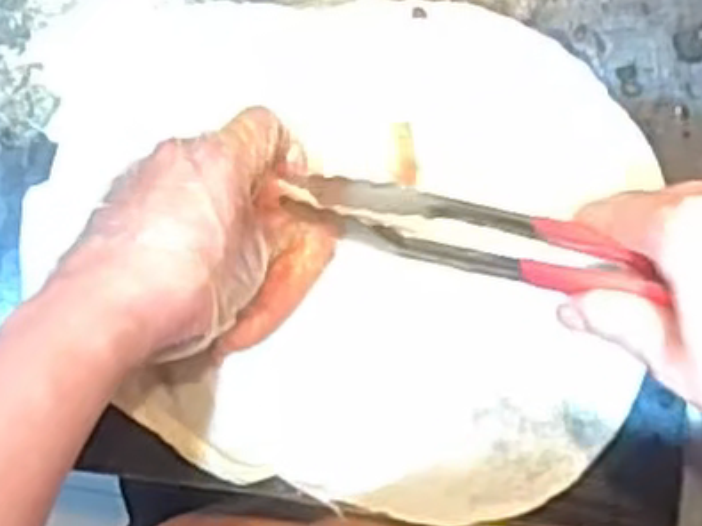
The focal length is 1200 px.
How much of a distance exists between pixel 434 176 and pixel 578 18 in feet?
0.369

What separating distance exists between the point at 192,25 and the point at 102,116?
67mm

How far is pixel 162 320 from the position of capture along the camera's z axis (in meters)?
0.493

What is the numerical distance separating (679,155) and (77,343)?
13.18 inches

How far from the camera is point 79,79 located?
0.618 metres

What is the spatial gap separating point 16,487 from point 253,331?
195 millimetres

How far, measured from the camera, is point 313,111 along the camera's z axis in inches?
24.05

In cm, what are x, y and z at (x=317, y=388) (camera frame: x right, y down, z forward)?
(-1.8, 6.5, 63.9)

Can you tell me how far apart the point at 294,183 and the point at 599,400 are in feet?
0.645

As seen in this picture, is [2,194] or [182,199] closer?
[182,199]

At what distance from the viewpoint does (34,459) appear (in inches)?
17.20

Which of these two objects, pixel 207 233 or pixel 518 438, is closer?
pixel 207 233

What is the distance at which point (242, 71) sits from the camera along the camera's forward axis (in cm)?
61.6

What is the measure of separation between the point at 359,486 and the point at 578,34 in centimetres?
25.8

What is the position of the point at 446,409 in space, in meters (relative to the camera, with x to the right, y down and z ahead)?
(0.048, 0.075, 0.636)

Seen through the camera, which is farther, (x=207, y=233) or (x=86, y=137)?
(x=86, y=137)

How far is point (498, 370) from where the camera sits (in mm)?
642

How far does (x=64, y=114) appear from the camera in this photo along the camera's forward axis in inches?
24.33

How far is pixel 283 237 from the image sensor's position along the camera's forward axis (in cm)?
58.6

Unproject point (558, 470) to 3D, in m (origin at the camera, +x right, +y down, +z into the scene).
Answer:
(0.104, 0.104, 0.634)

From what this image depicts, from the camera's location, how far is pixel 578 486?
0.625m
